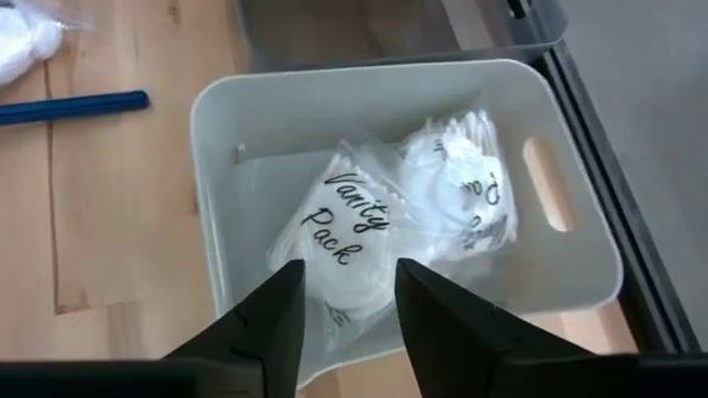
Test item: indicate whether the white bin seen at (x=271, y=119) is located left or right of the gripper.
Answer: Left.
Would a 8 in advance of the TCP along its approach vector fall short of the white bin? Write 1 for yes and 0 for no.
Answer: 0
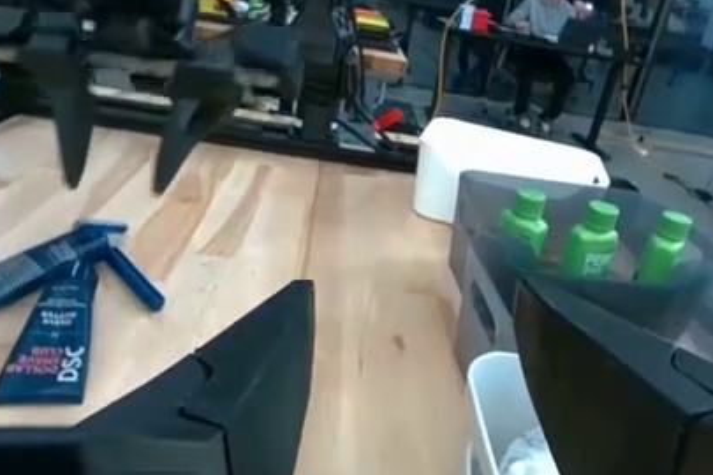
Test item: indicate whether the green Pert bottle seen at (x=662, y=254) is located left or right of the gripper.
Answer: Right.
Would a 25 in advance of the TCP along its approach vector fall short of the green Pert bottle seen at (x=662, y=254)? Write 1 for yes and 0 for no.
Answer: 0
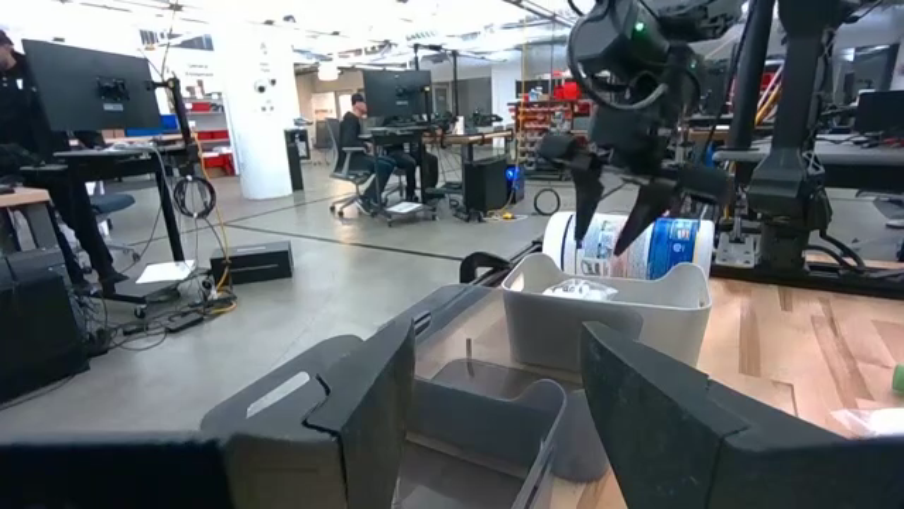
Test item: indicate whether the white plastic bin seen at (x=538, y=337) is located left or right of the gripper.
Answer: Right.
Would a 6 in advance of the TCP along its approach vector fall short of the white plastic bin seen at (x=538, y=337)? Write 1 for yes and 0 for no.
Answer: 1
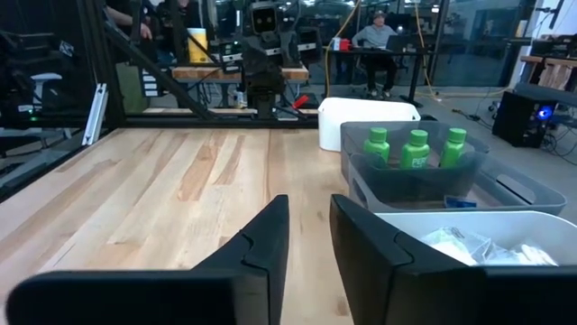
Test item: indicate whether the green Pert bottle seen at (x=377, y=147) is located left or right of the gripper.
Answer: Right.
Would a 21 in advance of the TCP along its approach vector fall short of the green Pert bottle seen at (x=377, y=147)? Write 1 for yes and 0 for no.
Answer: 0
